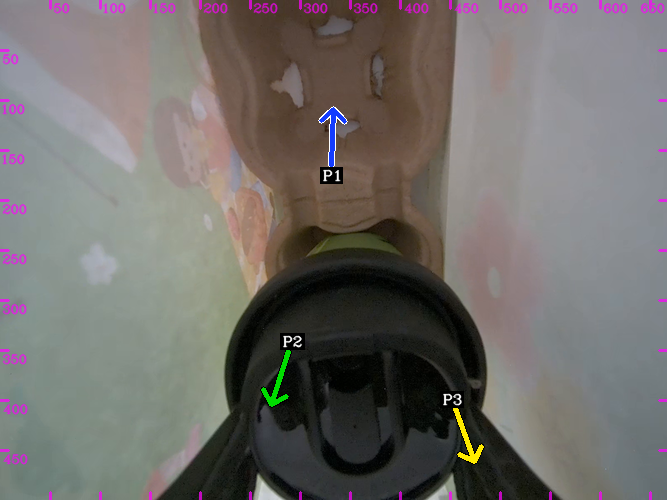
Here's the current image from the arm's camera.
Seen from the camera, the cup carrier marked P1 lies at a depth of 16.2cm.
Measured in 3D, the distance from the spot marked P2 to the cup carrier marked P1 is 14.4cm.
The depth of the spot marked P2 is 7.9cm.
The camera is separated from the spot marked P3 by 7.9cm.
